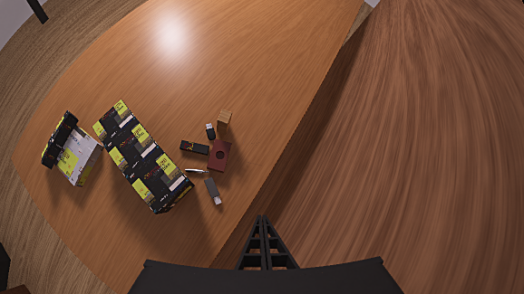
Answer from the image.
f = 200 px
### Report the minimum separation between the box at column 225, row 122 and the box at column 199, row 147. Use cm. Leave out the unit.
3.9

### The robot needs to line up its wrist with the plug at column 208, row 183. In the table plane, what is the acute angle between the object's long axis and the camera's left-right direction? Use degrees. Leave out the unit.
64

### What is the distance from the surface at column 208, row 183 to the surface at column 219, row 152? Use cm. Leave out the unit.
6.7

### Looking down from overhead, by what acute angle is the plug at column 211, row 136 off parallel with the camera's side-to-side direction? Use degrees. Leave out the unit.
72

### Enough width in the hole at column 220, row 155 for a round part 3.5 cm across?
no

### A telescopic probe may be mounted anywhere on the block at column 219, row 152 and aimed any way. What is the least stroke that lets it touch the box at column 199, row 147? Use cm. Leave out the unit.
0.6

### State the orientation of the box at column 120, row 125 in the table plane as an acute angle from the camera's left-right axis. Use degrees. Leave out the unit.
43

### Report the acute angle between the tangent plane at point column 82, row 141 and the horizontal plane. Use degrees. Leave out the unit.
0

